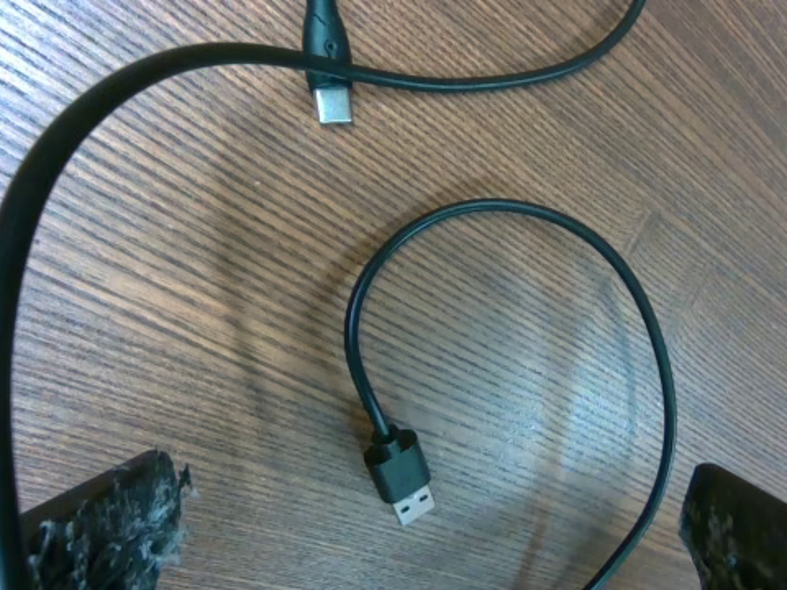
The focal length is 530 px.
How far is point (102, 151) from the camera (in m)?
0.110
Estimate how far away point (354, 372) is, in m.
0.137
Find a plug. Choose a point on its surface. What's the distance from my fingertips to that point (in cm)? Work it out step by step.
Where the fingertips would meet: pixel (433, 484), depth ~ 9.5 cm
Plug: pixel (395, 461), depth ~ 14.2 cm
Forward = object depth - fingertip depth = 14.2 - 9.5 = 4.7 cm
Right of the fingertips ~ -1.0 cm
Down from the fingertips ~ 1.0 cm
Distance = sqrt(forward**2 + right**2 + down**2) = sqrt(4.7**2 + (-1.0)**2 + 1.0**2) = 4.9 cm
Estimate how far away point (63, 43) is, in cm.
10.3
